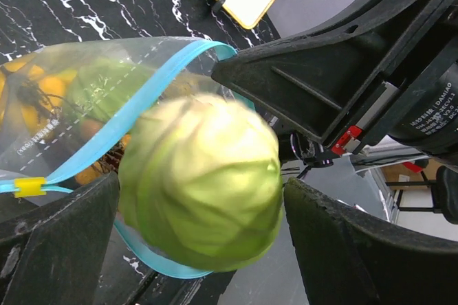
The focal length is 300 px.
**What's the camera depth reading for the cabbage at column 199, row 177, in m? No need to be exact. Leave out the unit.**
0.13

